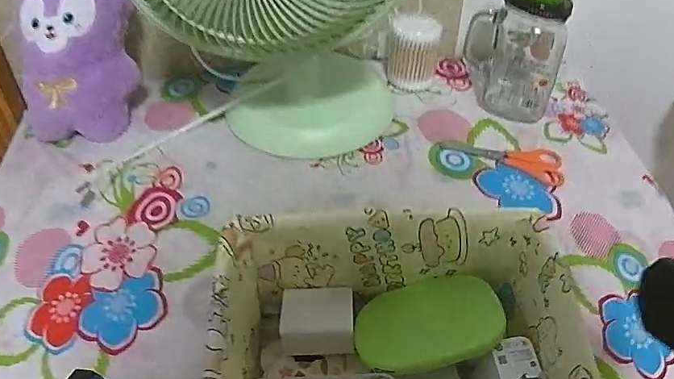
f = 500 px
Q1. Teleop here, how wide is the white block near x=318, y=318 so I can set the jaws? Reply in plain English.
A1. That'd be about 4.5 cm.

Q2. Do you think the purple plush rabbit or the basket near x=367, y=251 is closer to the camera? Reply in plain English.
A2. Should be the basket.

